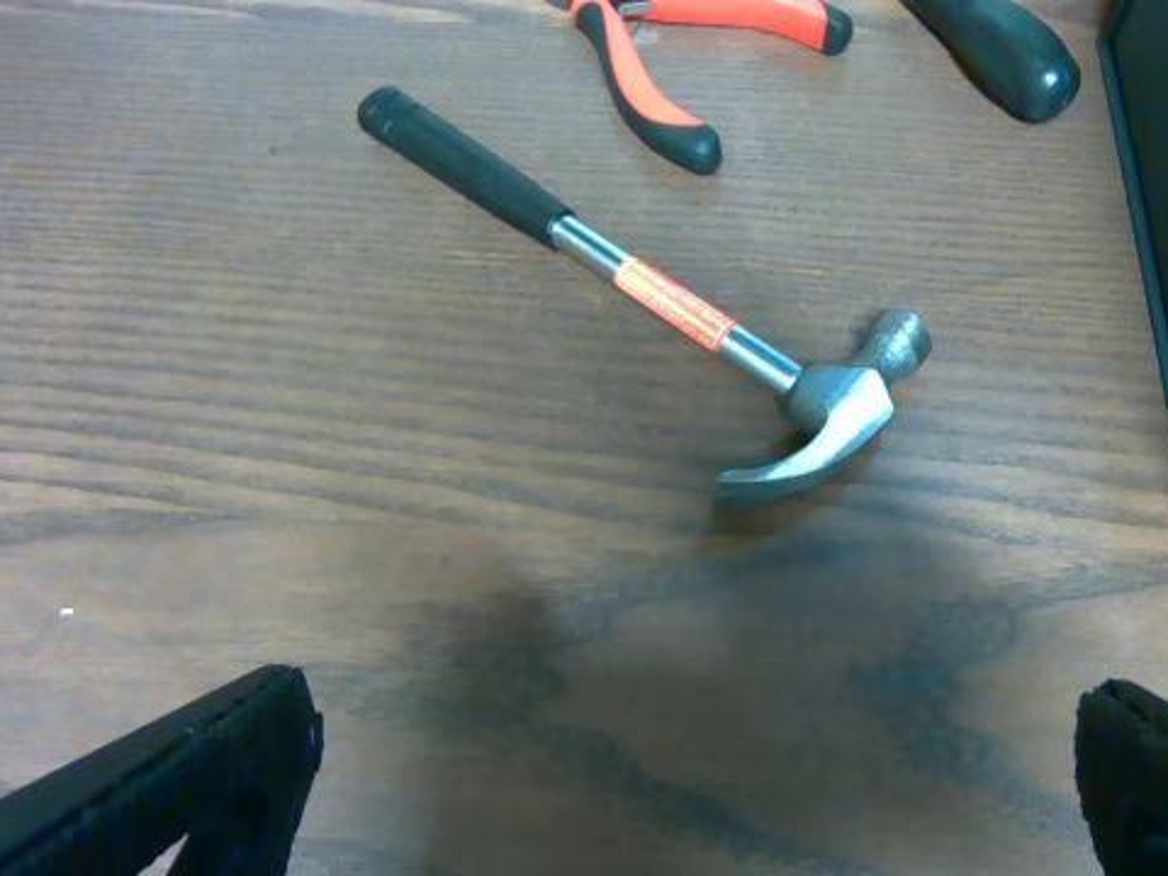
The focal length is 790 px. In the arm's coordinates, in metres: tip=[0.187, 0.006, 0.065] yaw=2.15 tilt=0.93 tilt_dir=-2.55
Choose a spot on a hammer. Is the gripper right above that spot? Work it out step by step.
Hammer: pixel (833, 397)
Spot straight below the gripper: (700, 771)
Gap right in the image ≈ 0.031 m
Gap up in the image ≈ 0.078 m
Image right, in the arm's axes = (cos(yaw), sin(yaw)) = (cos(2.15), sin(2.15)) = (-0.547, 0.837)
Image up, in the arm's axes = (-sin(yaw), cos(yaw)) = (-0.837, -0.547)
Move = gap right * image right + gap up * image up = 0.031 * (-0.547, 0.837) + 0.078 * (-0.837, -0.547) = (-0.082, -0.017) m
Goal = tip + move = (0.187, 0.006) + (-0.082, -0.017) = (0.105, -0.011) m
Distance to move = sqrt((-0.082)^2 + (-0.017)^2) = 0.084 m
Lined up (within 0.02 m)? 0.084 >= 0.02, so no
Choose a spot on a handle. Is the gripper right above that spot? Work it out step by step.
Handle: pixel (400, 122)
Spot straight below the gripper: (700, 771)
Gap right in the image ≈ -0.090 m
Gap up in the image ≈ 0.176 m
Image right, in the arm's axes = (cos(yaw), sin(yaw)) = (cos(2.15), sin(2.15)) = (-0.547, 0.837)
Image up, in the arm's axes = (-sin(yaw), cos(yaw)) = (-0.837, -0.547)
Move = gap right * image right + gap up * image up = -0.090 * (-0.547, 0.837) + 0.176 * (-0.837, -0.547) = (-0.098, -0.172) m
Goal = tip + move = (0.187, 0.006) + (-0.098, -0.172) = (0.089, -0.166) m
Distance to move = sqrt((-0.098)^2 + (-0.172)^2) = 0.198 m
Lined up (within 0.02 m)? 0.198 >= 0.02, so no
